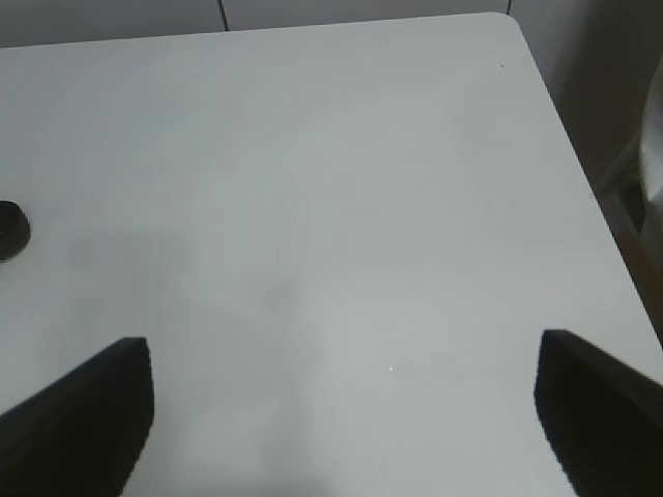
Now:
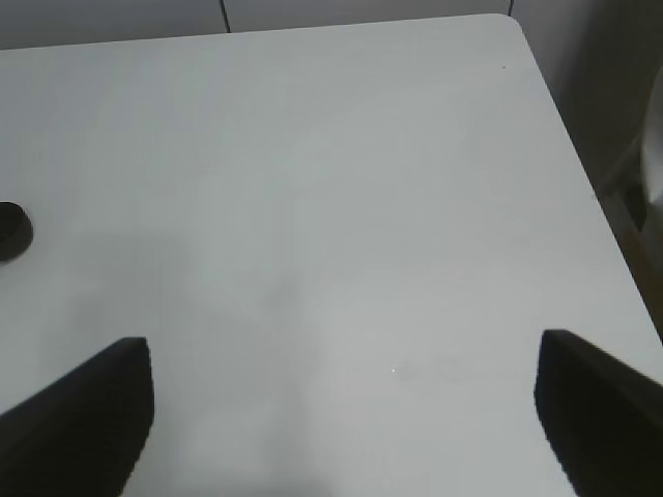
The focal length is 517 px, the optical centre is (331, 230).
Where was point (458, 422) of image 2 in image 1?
[456, 422]
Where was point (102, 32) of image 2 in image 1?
[99, 30]
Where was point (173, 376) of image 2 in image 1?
[171, 375]
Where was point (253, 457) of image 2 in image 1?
[251, 456]
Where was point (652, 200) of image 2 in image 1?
[650, 198]
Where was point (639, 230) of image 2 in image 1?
[638, 229]
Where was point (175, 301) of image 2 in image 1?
[173, 300]
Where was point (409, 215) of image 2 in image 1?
[408, 214]
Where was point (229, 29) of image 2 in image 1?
[227, 27]
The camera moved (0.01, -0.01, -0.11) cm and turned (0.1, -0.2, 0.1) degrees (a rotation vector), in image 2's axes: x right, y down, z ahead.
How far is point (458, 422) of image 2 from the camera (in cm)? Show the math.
Same point in image 1: (456, 422)
Lens distortion: small
Without the rotation = (456, 422) rotated by (-0.1, 0.2, -0.1) degrees = (458, 423)
Shift in y = 423 - 422 = 1 px, too small to triangulate
Depth ≈ 37.1 cm
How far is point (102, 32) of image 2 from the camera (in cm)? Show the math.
Same point in image 1: (99, 30)
Lens distortion: small
Without the rotation = (99, 30) rotated by (-0.1, 0.2, -0.1) degrees = (101, 32)
Shift in x = 101 - 102 = -1 px, too small to triangulate
Depth ≈ 68.8 cm
